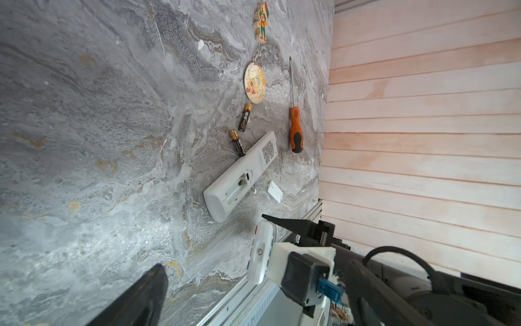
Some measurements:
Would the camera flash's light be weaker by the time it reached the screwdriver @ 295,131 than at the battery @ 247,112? yes
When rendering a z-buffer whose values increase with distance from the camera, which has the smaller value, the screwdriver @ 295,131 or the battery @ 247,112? the battery
